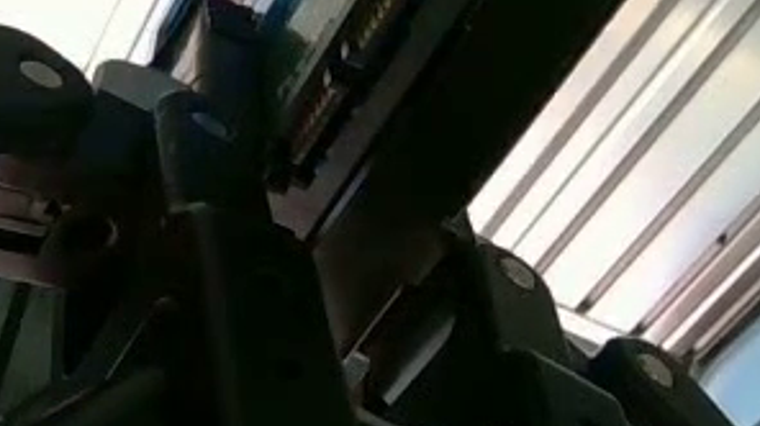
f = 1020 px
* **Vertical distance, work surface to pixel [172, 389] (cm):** 40.2
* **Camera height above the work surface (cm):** 46.4
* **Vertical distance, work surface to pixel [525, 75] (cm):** 35.9
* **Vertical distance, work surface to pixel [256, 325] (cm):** 39.9
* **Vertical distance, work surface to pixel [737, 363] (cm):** 3.8
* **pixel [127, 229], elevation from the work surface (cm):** 37.0
